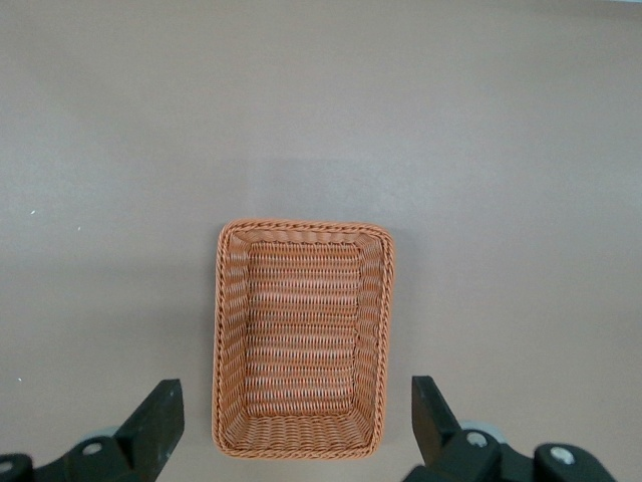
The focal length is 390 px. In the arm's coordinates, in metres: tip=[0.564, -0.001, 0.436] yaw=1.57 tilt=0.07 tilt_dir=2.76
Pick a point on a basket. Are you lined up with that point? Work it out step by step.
Basket: pixel (304, 286)
Spot straight below the gripper: (306, 268)
Offset right in the image: about -0.003 m
Offset up in the image: about -0.029 m
Image right, in the arm's axes = (cos(yaw), sin(yaw)) = (cos(1.57), sin(1.57)) = (0.001, 1.000)
Image up, in the arm's axes = (-sin(yaw), cos(yaw)) = (-1.000, 0.001)
Move = offset right * image right + offset up * image up = -0.003 * (0.001, 1.000) + (-0.029) * (-1.000, 0.001) = (0.029, -0.003) m
Target = tip + move = (0.564, -0.001) + (0.029, -0.003) = (0.593, -0.004) m
Length of the move = sqrt(0.029^2 + (-0.003)^2) = 0.029 m
Lined up (within 0.02 m)? 0.029 >= 0.02, so no
